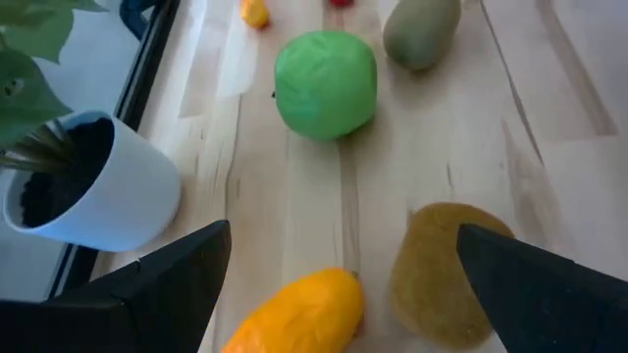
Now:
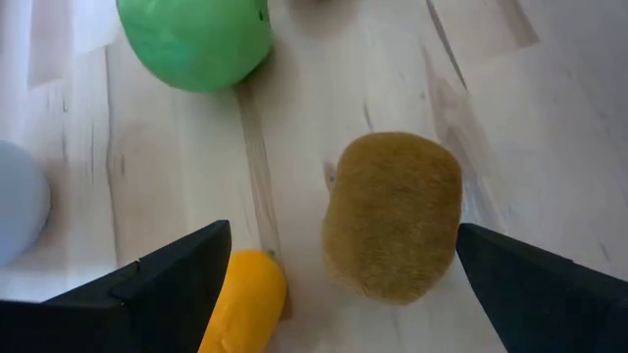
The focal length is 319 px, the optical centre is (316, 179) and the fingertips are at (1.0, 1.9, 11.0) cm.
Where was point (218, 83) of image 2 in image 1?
[330, 134]
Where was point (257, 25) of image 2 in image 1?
[371, 94]
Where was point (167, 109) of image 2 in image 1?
[281, 149]
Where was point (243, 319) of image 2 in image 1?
[333, 321]
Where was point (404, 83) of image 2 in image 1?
[485, 153]
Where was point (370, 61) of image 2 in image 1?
[456, 132]
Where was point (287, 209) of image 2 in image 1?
[370, 241]
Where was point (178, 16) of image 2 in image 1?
[318, 81]
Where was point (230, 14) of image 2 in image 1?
[354, 85]
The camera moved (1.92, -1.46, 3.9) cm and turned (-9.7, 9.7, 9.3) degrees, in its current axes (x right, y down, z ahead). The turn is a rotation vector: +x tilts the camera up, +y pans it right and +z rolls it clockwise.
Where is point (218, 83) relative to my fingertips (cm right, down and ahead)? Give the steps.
Match in image 1: (330, 134)
Lens distortion: small
Without the rotation = (330, 134) rotated by (9.7, -9.7, -9.3) degrees = (263, 79)
Shift in x = 263 - 218 = 45 px
Pixels from centre = 263 - 316 = -53 px
Depth = (focal length * move right - pixels from centre * move ahead) / shift = (319 * 1.92 - (-53) * 3.9) / 45 = (612.48 - (-206.7)) / 45 = 819.18 / 45 = 18.2 cm
Right of the camera = (x - centre x) * depth / focal length = (218 - 316) * 18.2 / 319 = -5.6 cm
Down from the camera = (y - centre y) * depth / focal length = (83 - 179) * 18.2 / 319 = -5.5 cm
Offset = (right, down, depth) - fingertips = (-5.6, -5.5, 18.2) - (1.0, 1.9, 11.0) = (-6.6, -7.4, 7.2) cm
Between the fingers? no
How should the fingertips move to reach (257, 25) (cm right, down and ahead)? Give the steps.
Match in image 1: (371, 94)
Lens distortion: small
Without the rotation = (371, 94) rotated by (9.7, -9.7, -9.3) degrees = (299, 30)
Shift in x = 299 - 257 = 42 px
Pixels from centre = 299 - 316 = -17 px
Depth = (focal length * move right - pixels from centre * move ahead) / shift = (319 * 1.92 - (-17) * 3.9) / 42 = (612.48 - (-66.3)) / 42 = 678.78 / 42 = 16.2 cm
Right of the camera = (x - centre x) * depth / focal length = (257 - 316) * 16.2 / 319 = -3.0 cm
Down from the camera = (y - centre y) * depth / focal length = (25 - 179) * 16.2 / 319 = -7.8 cm
Offset = (right, down, depth) - fingertips = (-3.0, -7.8, 16.2) - (1.0, 1.9, 11.0) = (-4.0, -9.7, 5.2) cm
Between the fingers? no
